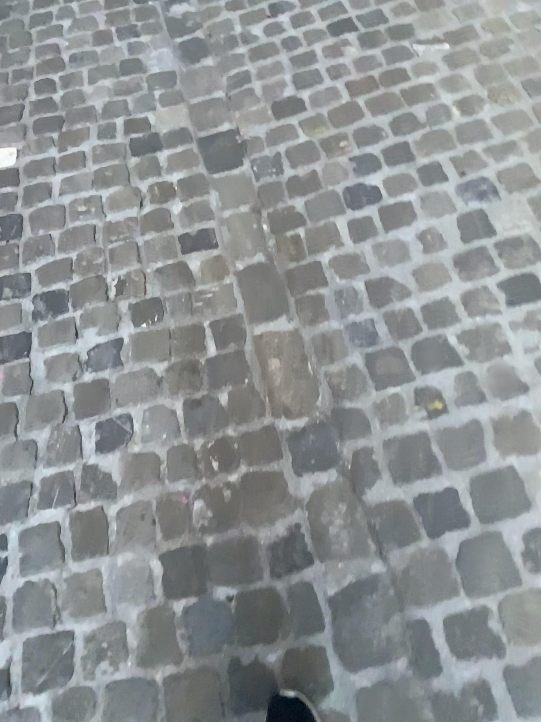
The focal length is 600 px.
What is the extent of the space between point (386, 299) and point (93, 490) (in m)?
0.79

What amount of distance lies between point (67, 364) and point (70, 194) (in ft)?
1.93

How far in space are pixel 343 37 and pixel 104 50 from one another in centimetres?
84

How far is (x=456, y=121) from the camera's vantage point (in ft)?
5.47

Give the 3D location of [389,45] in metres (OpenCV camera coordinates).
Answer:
(0.38, -0.98, 1.90)

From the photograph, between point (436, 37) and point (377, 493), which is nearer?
point (377, 493)

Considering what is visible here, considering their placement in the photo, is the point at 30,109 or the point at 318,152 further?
the point at 30,109

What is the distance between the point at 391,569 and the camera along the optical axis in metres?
1.11

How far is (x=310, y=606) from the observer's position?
1096 mm

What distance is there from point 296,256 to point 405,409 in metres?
0.50

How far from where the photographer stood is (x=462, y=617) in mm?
1052

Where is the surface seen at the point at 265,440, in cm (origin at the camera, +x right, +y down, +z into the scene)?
(-1, 19, 128)

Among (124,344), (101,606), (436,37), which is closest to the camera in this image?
(101,606)

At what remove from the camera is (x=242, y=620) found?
1094 millimetres

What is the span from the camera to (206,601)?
1116mm

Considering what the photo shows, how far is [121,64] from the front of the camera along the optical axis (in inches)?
81.1

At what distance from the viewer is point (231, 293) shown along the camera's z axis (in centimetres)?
149

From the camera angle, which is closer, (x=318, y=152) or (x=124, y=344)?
(x=124, y=344)

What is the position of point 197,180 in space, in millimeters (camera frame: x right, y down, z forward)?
(-208, -500, 1719)

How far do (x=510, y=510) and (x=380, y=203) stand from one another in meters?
0.83

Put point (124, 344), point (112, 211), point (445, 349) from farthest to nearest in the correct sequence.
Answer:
1. point (112, 211)
2. point (124, 344)
3. point (445, 349)

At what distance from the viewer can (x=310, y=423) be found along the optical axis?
1.29m

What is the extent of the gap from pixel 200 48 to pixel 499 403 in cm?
160
